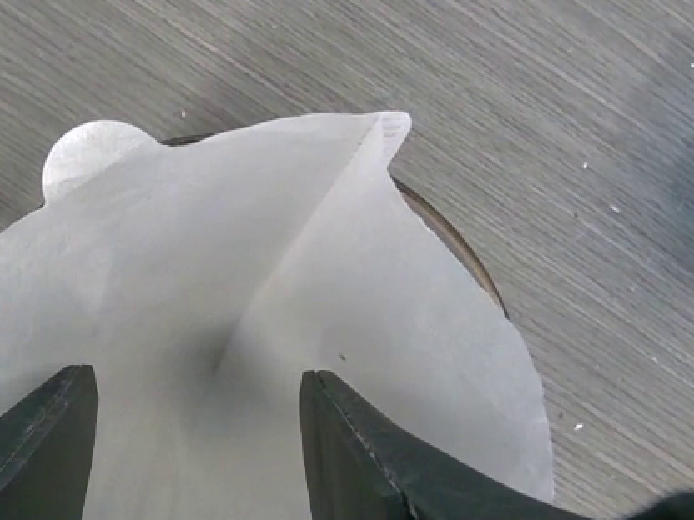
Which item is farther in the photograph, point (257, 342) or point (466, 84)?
point (466, 84)

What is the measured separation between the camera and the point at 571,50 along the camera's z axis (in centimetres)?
31.3

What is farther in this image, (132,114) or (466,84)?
(466,84)

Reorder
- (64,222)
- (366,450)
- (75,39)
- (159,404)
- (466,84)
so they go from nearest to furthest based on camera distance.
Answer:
(366,450) < (64,222) < (159,404) < (75,39) < (466,84)

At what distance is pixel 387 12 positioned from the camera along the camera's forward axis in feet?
0.98

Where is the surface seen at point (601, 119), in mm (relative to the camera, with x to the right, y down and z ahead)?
(99, -56, 316)

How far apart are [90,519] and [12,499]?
0.263 feet

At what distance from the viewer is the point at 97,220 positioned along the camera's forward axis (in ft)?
0.43

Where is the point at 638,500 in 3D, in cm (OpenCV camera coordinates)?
(12.0, 10.2, 32.6)

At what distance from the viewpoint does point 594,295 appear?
31.9cm

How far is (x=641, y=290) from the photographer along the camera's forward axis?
322 millimetres

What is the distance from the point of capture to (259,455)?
16.4 centimetres

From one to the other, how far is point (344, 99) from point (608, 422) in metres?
0.17

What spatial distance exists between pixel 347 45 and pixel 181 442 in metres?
0.19

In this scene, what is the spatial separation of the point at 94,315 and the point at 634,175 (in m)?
0.25

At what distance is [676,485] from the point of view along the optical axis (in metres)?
0.33

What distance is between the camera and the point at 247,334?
16.2 cm

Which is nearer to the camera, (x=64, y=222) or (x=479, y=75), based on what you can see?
(x=64, y=222)

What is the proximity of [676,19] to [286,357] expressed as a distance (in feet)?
0.80

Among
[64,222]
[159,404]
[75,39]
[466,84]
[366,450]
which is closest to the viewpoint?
[366,450]

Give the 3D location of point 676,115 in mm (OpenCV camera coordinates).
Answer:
(129, -57, 322)

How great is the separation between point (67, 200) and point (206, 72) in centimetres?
17.2

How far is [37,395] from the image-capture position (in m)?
0.11
